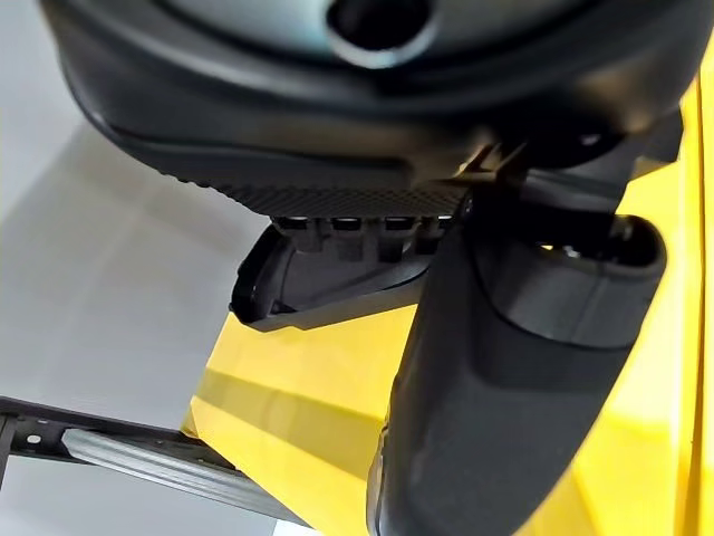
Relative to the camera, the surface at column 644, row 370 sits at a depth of 5.2 inches.
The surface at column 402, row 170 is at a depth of 2.3 inches.
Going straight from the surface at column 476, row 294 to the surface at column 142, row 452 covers 23.1 inches.
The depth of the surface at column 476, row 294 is 2.4 inches.
